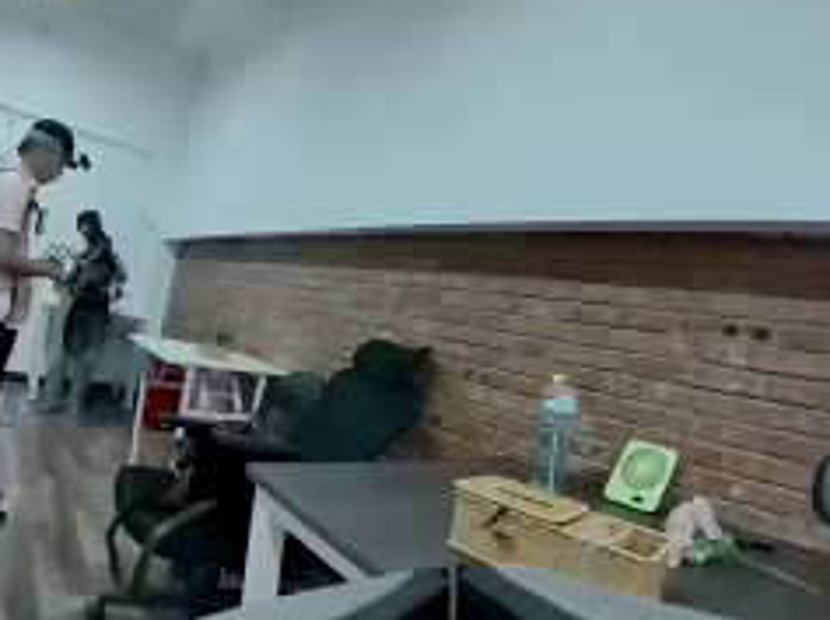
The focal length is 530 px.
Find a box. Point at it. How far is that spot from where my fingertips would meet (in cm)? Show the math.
Where the fingertips would meet: at (501, 550), depth: about 11.0 cm
Box: at (569, 527), depth: about 71.1 cm
Forward = object depth - fingertip depth = 71.1 - 11.0 = 60.1 cm
Right of the fingertips: about 14.0 cm
Down from the fingertips: about 25.9 cm
Total distance = sqrt(forward^2 + right^2 + down^2) = sqrt(60.1^2 + 14.0^2 + 25.9^2) = 66.9 cm
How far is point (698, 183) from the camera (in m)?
1.146
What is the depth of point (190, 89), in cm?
433.8
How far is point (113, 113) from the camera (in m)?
3.876
